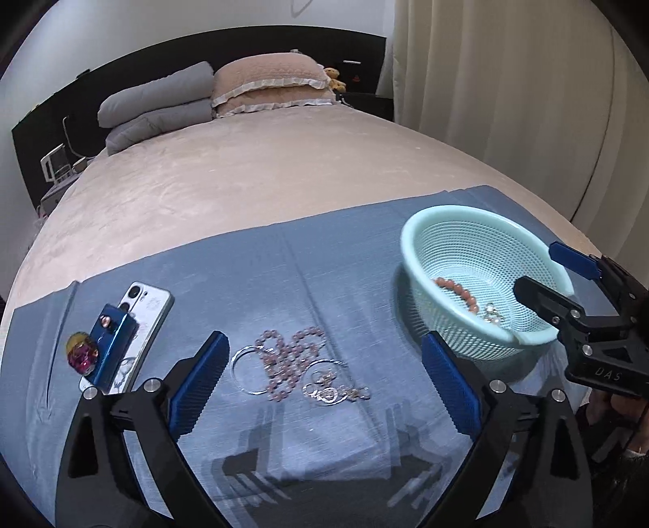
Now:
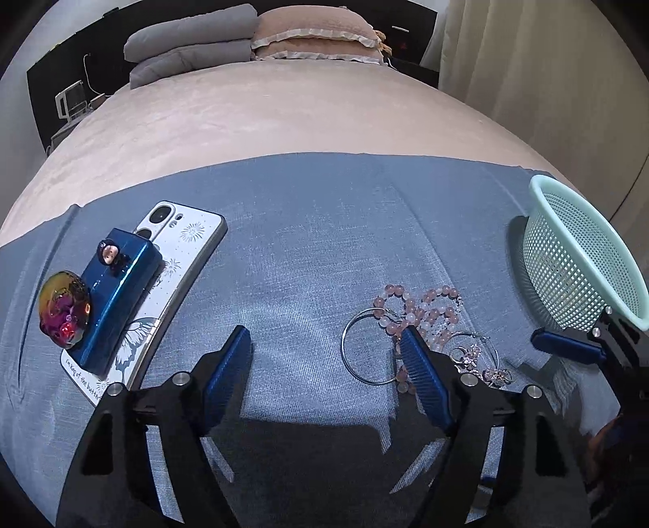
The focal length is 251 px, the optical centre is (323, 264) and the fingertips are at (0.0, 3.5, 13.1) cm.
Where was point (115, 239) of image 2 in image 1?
[108, 312]
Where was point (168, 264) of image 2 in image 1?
[140, 325]
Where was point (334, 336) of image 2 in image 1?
[230, 364]
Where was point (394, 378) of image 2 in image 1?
[265, 390]
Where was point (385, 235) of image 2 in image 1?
[274, 293]
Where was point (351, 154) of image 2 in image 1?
[263, 226]
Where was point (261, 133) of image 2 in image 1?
[200, 216]
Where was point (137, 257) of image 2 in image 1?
[121, 322]
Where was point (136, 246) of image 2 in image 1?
[120, 316]
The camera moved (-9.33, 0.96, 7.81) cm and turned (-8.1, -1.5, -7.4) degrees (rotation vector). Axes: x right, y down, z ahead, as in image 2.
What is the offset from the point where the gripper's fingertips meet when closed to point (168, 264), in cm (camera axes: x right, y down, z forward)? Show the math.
Same point in image 1: (140, 325)
Lens distortion: too large to triangulate
Depth ~ 14.2 cm
Right of the camera ~ -10.2 cm
Down from the camera ~ 0.0 cm
From the fingertips = (right, down, depth) - fingertips = (-10.2, 0.0, 14.2) - (0.0, 3.5, 13.1) = (-10.2, -3.5, 1.1) cm
Would the fingertips close on that exact spot? no
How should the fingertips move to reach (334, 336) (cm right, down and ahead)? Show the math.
Same point in image 1: (230, 364)
Lens distortion: too large to triangulate
Depth ~ 13.5 cm
Right of the camera = (x - centre x) * depth / focal length = (334 - 323) * 13.5 / 251 = 0.6 cm
Down from the camera = (y - centre y) * depth / focal length = (336 - 264) * 13.5 / 251 = 3.9 cm
From the fingertips = (right, down, depth) - fingertips = (0.6, 3.9, 13.5) - (0.0, 3.5, 13.1) = (0.6, 0.4, 0.4) cm
Would the fingertips close on that exact spot? yes
